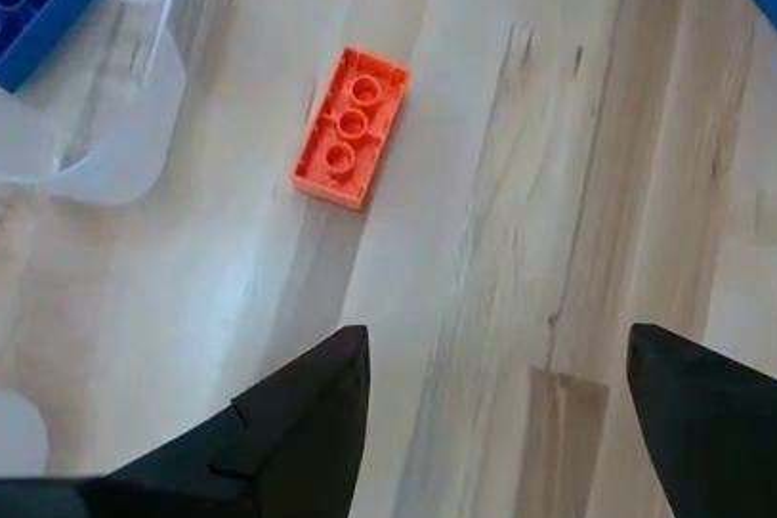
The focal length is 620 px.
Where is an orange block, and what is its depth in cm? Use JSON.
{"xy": [356, 111], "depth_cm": 26.6}
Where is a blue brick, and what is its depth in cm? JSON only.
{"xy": [0, 21], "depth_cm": 24.1}
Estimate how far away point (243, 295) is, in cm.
26.9
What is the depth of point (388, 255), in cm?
28.3
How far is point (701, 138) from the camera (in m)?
0.318
